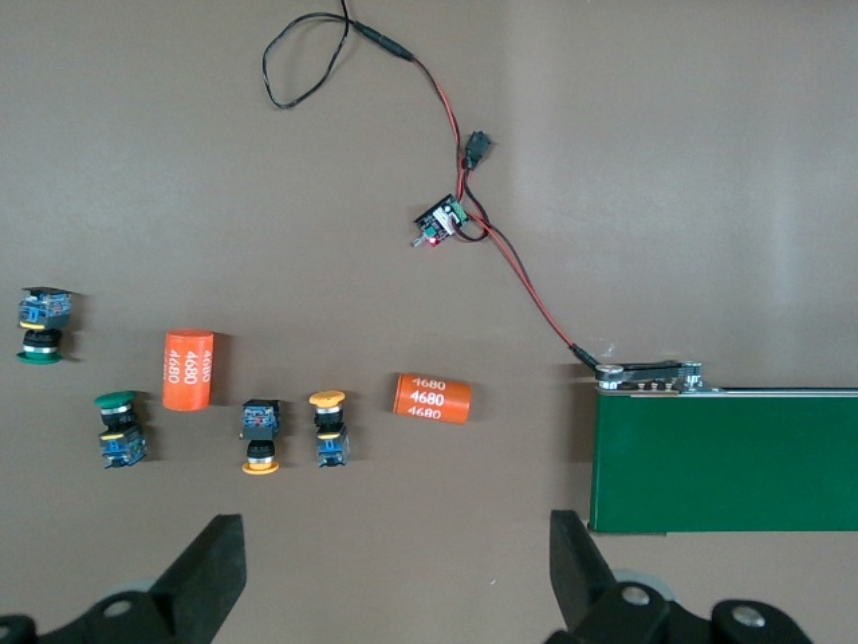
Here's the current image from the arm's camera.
The displacement from the fingertips to the orange cylinder at (189, 348) in the end-effector frame is 0.244 m left, 0.008 m up and 0.377 m forward.
